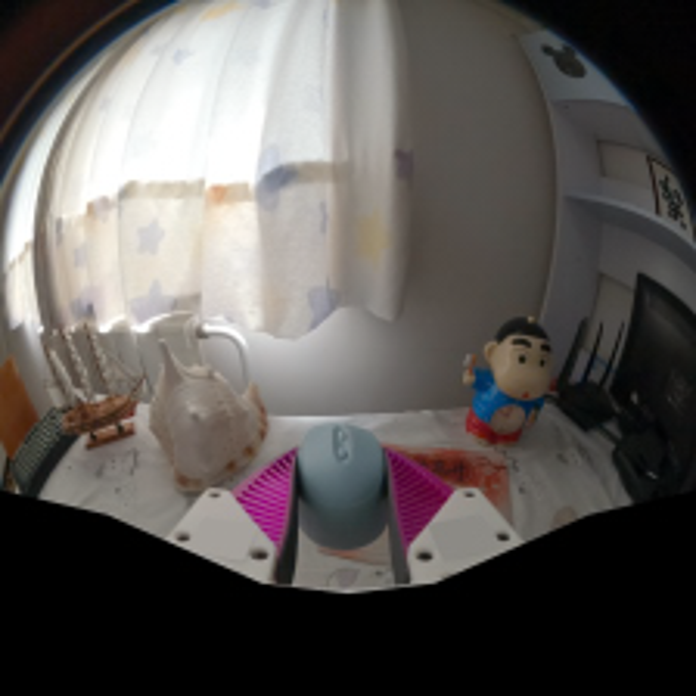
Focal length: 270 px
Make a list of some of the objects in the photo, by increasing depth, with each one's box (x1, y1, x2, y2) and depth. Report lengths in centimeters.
1. large conch seashell: [149, 342, 267, 491]; 28.8 cm
2. cartoon boy figurine: [463, 317, 553, 444]; 36.5 cm

